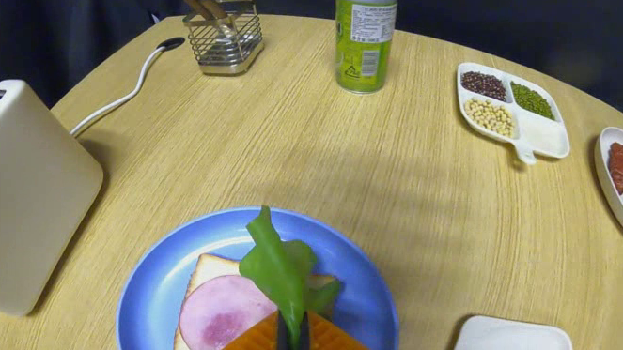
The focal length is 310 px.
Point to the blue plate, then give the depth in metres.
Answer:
(154, 301), 0.203 metres

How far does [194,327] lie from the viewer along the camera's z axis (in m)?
0.181

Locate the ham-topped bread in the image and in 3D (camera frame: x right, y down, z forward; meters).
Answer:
[205,293], at (-0.076, 0.097, 0.197)

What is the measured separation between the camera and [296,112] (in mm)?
355

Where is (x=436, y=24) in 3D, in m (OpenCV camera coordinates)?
(0.246, -0.338, 0.500)

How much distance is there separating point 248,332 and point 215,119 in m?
0.299

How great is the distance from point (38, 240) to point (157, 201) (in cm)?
13.7

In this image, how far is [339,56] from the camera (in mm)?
340

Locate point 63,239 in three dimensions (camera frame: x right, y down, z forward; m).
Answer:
(-0.251, 0.072, 0.232)

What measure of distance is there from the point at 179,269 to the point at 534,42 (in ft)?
2.227

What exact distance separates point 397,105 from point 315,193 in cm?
17.0

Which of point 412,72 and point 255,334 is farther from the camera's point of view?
point 412,72

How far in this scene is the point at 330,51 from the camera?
17.43 inches

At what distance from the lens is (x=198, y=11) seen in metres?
0.286

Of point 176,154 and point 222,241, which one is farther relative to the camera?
point 176,154

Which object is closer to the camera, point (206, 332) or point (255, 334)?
point (255, 334)

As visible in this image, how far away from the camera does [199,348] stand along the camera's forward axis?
171mm

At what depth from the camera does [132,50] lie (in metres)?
0.505

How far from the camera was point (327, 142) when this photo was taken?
32.4cm
